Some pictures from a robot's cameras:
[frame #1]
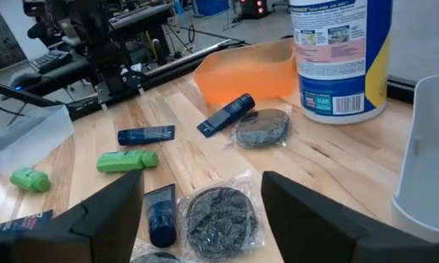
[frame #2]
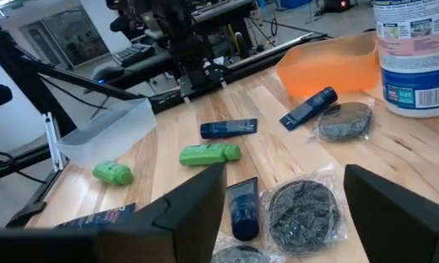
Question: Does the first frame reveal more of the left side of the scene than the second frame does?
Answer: no

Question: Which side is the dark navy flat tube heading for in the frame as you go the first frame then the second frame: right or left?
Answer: right

